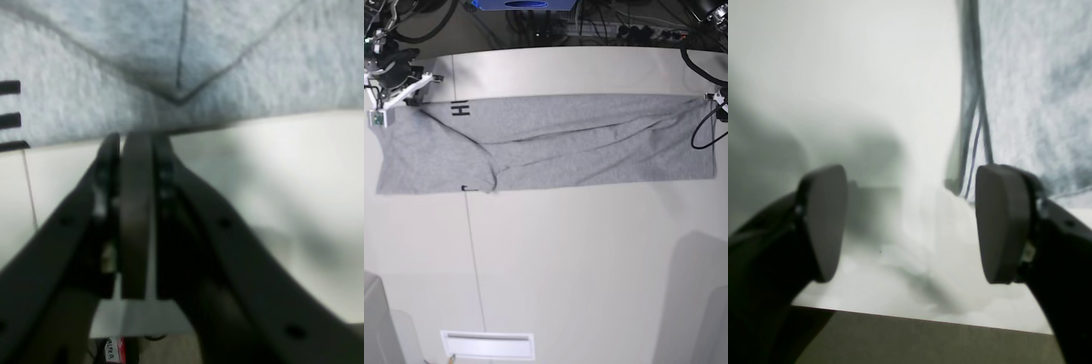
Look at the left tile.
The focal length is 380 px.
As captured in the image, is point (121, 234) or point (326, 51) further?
point (326, 51)

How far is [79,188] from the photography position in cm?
9.2

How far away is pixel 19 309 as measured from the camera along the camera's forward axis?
5.8 cm

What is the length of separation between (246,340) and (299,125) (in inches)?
3.65

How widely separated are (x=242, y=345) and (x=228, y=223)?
28 mm

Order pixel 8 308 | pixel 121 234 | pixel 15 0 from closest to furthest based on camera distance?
1. pixel 8 308
2. pixel 121 234
3. pixel 15 0

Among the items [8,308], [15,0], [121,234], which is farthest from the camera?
[15,0]

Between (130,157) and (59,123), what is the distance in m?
0.053

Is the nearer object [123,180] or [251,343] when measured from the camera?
[251,343]

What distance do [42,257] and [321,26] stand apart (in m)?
0.115

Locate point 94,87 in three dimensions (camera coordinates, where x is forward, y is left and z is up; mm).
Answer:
(135, 32, 34)

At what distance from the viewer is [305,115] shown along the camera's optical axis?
13.7 centimetres

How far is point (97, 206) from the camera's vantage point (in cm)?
8.6

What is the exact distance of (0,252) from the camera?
14.8cm

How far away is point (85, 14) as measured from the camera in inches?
4.88

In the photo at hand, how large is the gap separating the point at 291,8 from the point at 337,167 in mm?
56

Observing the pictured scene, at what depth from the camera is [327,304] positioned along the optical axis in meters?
0.147

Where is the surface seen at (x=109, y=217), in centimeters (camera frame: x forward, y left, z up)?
(8.8, 1.7, -0.8)

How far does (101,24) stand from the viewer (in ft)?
0.408

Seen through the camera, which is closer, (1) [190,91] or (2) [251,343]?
(2) [251,343]

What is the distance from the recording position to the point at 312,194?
141mm

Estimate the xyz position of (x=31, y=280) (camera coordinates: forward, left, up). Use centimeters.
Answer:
(6.4, 2.7, -1.8)
